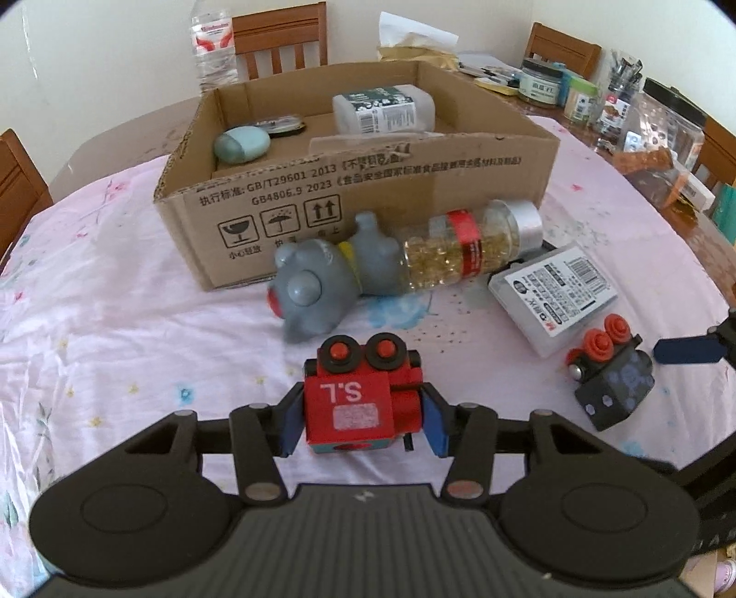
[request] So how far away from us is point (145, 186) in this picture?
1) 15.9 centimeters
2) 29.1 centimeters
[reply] 2)
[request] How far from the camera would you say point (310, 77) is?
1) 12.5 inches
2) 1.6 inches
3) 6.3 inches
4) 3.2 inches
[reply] 1)
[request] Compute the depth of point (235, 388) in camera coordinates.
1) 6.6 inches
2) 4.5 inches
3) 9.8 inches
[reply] 1)
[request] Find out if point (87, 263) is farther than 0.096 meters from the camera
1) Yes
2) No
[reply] 1)
